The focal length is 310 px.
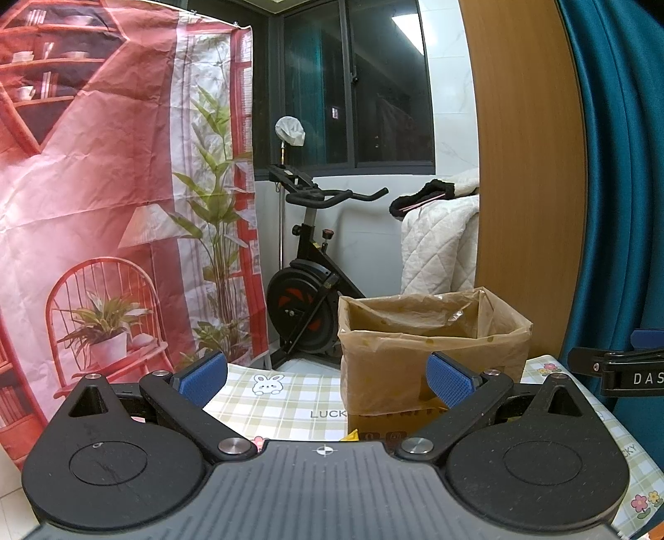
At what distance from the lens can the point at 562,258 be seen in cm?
68.2

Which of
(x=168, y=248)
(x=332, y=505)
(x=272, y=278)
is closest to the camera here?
(x=332, y=505)

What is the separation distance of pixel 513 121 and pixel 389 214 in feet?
3.07

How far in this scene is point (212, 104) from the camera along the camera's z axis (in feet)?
3.25

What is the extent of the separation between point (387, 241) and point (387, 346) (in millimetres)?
1242

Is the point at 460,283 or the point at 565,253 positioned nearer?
the point at 565,253

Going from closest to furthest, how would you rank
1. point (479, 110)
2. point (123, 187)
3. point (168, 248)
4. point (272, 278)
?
point (479, 110) → point (123, 187) → point (168, 248) → point (272, 278)

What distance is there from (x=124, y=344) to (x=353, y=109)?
65.18 inches

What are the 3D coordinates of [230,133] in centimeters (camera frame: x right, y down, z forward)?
(-39.5, -59.4, 109.2)

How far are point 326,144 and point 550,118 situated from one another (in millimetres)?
1419

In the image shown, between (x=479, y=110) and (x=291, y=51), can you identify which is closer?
(x=479, y=110)

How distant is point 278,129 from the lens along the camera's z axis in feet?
5.73

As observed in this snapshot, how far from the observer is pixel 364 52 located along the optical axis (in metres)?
1.49

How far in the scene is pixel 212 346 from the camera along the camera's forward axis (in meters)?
1.18

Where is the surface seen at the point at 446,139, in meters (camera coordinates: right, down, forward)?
(0.555, -0.685, 1.303)

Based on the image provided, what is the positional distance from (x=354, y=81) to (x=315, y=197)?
0.91 m

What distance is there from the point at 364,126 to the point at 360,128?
3.2 cm

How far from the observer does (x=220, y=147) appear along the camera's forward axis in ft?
3.51

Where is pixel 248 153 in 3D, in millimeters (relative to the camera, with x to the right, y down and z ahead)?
(-340, -543, 1195)

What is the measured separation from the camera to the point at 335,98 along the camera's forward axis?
5.550 feet

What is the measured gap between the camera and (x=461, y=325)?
24.12 inches

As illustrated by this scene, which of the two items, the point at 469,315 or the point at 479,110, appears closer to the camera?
the point at 469,315

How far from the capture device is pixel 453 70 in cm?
118.4
